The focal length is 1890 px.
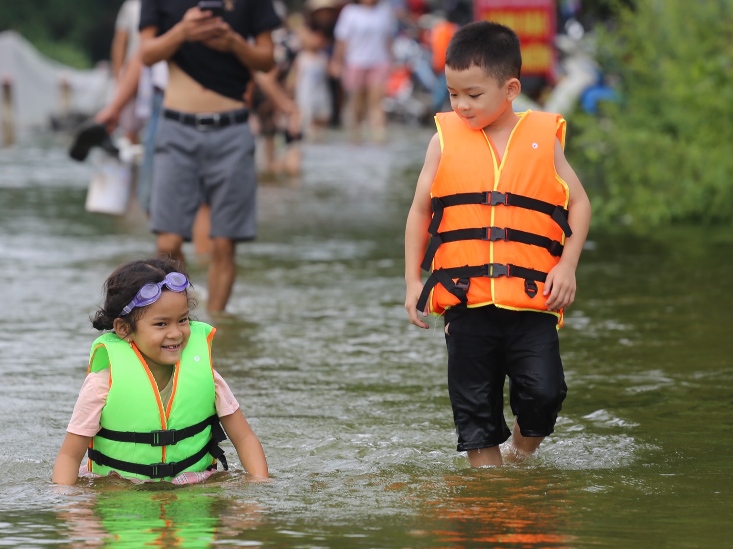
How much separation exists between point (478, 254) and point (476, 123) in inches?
15.5

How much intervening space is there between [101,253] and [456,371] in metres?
6.48

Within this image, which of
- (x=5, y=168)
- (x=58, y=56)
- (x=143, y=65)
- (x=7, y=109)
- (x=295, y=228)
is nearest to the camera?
(x=143, y=65)

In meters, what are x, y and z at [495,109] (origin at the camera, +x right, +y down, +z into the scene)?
(0.38, -0.49, 5.62)

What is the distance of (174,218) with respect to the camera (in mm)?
8809

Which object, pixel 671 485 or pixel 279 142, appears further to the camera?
pixel 279 142

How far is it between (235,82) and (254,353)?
4.81 feet

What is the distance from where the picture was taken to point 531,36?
2162 cm

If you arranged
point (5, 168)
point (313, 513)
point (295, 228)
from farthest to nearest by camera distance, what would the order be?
point (5, 168)
point (295, 228)
point (313, 513)

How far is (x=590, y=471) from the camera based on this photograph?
5767 mm

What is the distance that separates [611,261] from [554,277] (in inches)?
230

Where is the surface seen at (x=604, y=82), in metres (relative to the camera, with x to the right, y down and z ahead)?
(2.59, -2.10, 20.70)

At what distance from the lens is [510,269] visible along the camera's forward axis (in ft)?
18.4

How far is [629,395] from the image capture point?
23.4 feet

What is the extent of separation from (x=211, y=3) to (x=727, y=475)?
395cm

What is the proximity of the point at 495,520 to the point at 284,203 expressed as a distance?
1045 cm

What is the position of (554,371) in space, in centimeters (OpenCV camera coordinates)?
(56, 29, 567)

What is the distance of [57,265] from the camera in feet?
37.0

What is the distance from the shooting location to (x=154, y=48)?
855 cm

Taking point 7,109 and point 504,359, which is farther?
point 7,109

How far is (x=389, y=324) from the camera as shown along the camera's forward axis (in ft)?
29.5

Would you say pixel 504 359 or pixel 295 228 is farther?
pixel 295 228

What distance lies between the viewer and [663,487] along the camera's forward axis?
216 inches
